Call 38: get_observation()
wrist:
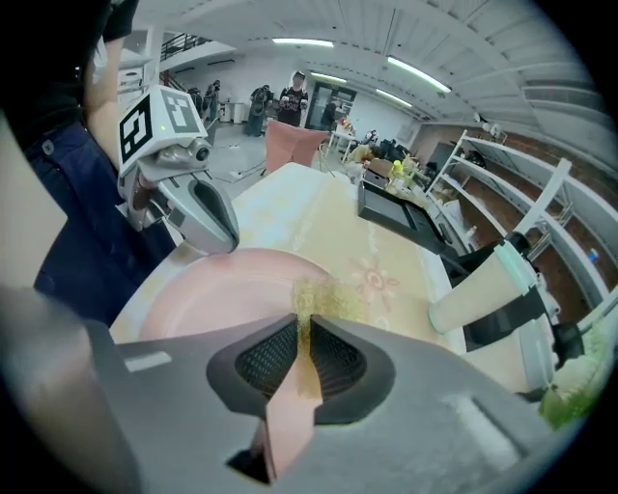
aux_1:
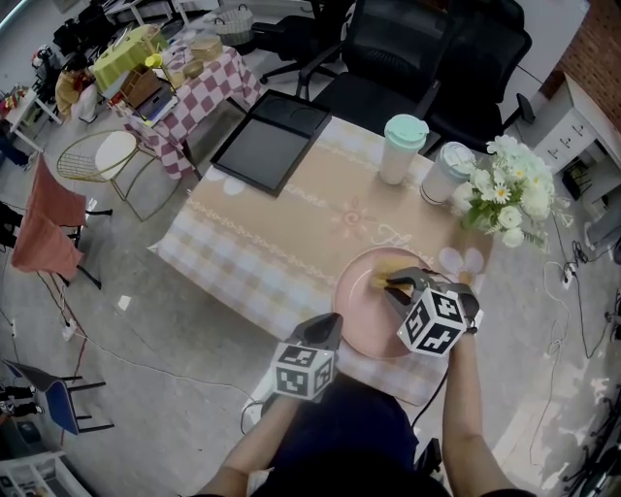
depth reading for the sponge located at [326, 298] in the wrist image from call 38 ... 11cm.
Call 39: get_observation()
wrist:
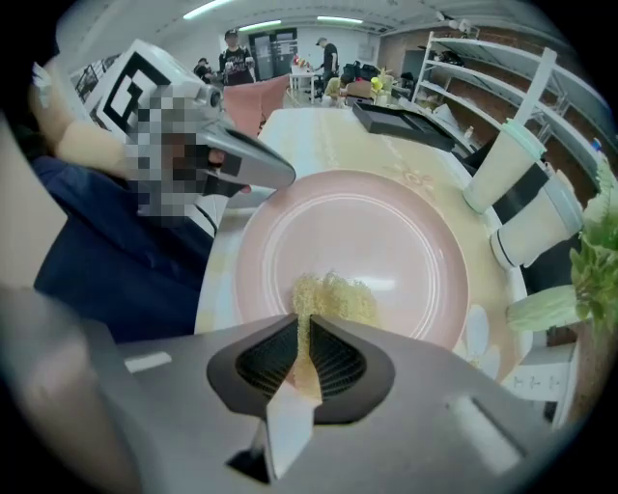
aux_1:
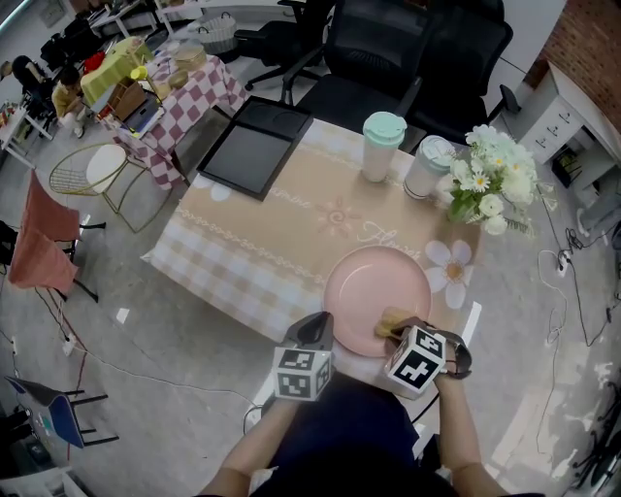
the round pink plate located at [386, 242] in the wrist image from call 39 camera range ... 17cm.
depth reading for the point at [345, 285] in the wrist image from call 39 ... 12cm.
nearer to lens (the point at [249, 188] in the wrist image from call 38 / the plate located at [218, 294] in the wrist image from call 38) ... The plate located at [218, 294] in the wrist image from call 38.
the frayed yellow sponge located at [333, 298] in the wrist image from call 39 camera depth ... 12cm.
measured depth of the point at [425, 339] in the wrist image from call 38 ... 18cm.
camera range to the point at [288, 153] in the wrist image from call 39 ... 27cm.
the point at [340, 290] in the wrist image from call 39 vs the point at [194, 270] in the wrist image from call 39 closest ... The point at [340, 290] in the wrist image from call 39.
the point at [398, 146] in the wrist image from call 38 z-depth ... 344cm.
